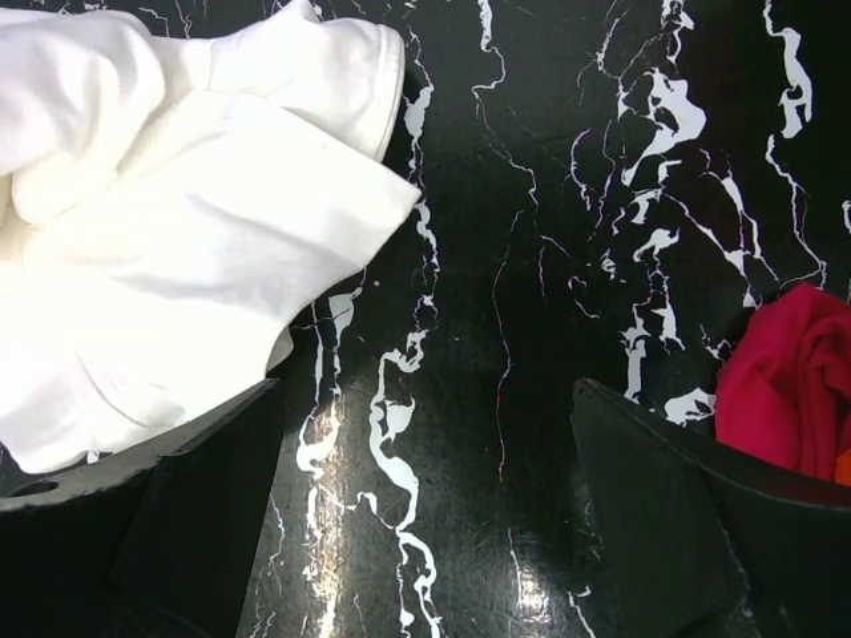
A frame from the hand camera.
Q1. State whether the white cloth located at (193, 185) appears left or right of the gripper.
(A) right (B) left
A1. (B) left

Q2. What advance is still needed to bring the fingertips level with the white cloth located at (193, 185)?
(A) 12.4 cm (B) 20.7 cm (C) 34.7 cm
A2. (A) 12.4 cm

